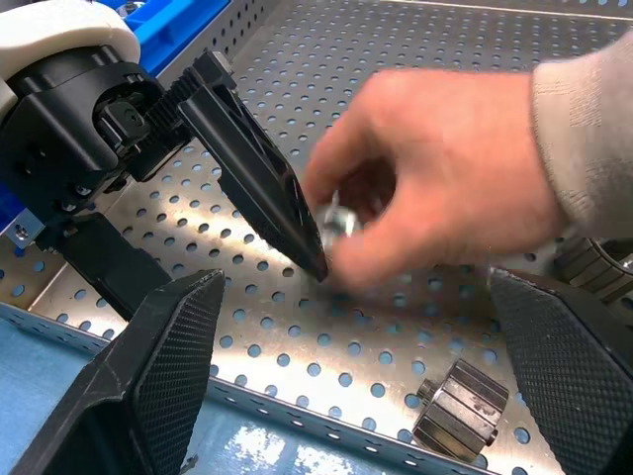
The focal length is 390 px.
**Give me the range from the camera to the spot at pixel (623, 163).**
roughly 0.101 metres

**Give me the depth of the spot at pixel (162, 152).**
roughly 0.153 metres

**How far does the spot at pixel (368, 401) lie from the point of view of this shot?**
roughly 0.176 metres

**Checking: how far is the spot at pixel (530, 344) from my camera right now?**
roughly 0.084 metres

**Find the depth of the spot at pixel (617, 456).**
roughly 0.064 metres

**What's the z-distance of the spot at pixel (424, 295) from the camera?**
roughly 0.208 metres

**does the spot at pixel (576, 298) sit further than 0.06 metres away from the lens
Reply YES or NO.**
YES

